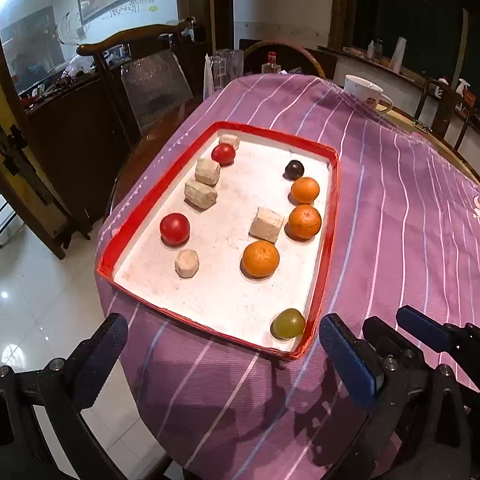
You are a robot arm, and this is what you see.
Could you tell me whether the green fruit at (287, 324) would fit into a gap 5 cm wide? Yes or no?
Yes

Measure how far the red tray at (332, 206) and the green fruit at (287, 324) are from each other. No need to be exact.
~15 cm

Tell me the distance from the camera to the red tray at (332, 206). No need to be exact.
~24 cm

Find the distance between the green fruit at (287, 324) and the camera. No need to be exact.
~17 cm

